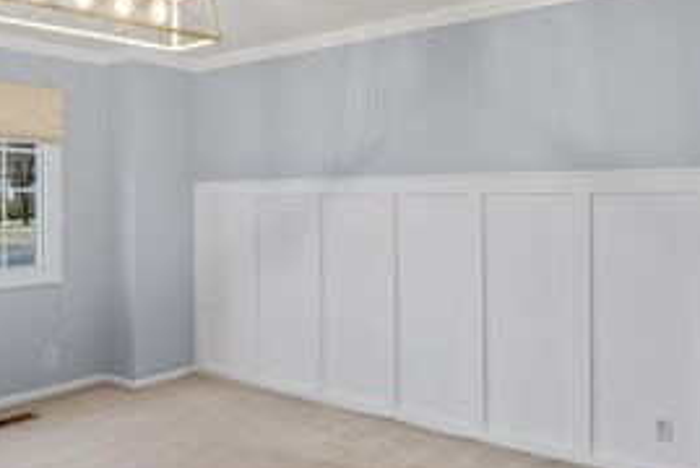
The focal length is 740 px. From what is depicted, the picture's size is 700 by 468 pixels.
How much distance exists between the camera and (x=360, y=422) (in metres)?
4.70

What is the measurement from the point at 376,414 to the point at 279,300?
103 cm

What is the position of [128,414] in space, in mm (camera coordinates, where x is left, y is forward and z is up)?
(1425, 4649, -1143)

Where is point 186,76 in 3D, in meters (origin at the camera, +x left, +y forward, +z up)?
(1.30, 5.62, 1.24)

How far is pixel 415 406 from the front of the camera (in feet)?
15.4

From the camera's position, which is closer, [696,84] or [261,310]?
[696,84]

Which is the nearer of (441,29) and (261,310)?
(441,29)

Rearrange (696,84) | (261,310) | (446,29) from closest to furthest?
1. (696,84)
2. (446,29)
3. (261,310)

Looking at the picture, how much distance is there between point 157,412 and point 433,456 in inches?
69.1

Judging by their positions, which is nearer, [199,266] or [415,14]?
[415,14]

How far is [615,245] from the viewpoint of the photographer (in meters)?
3.98

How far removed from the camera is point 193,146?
18.8ft

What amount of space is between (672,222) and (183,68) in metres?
3.52

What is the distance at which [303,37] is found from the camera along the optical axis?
4976mm

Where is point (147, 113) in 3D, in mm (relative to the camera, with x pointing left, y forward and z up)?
(1523, 5317, 904)

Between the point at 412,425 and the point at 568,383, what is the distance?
3.28 feet

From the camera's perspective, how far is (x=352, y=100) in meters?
4.86

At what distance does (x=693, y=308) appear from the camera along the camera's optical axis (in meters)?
3.79

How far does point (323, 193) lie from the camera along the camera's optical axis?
5.02 meters

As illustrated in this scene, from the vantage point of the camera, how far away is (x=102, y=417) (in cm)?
458

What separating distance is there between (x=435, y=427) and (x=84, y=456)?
2.03m

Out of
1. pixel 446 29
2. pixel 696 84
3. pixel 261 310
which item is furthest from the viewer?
pixel 261 310

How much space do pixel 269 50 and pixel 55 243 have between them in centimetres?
204
